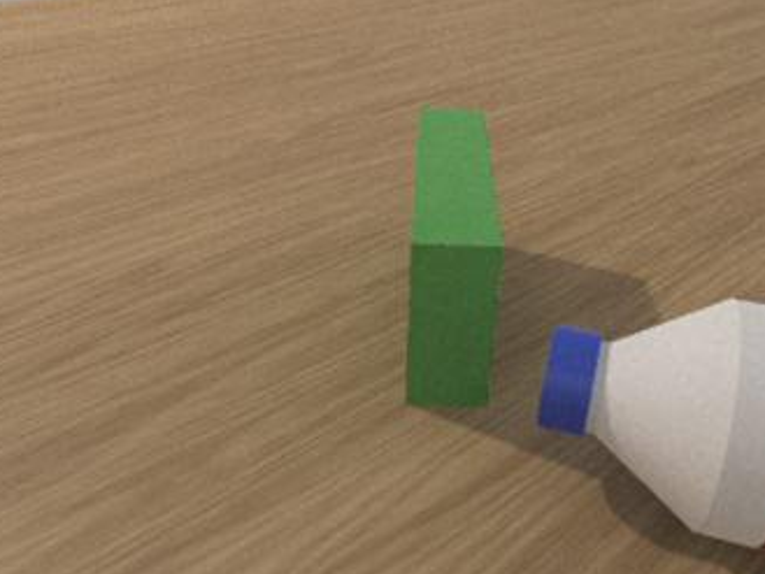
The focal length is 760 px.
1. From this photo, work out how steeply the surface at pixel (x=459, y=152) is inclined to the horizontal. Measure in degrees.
Approx. 0°.
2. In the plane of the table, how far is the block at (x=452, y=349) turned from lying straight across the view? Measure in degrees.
Approx. 86°.
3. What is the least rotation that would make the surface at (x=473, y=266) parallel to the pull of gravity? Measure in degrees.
Approx. 0°.
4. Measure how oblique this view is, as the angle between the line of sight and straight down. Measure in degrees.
Approx. 57°.
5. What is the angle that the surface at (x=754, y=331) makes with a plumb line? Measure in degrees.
Approx. 83°.
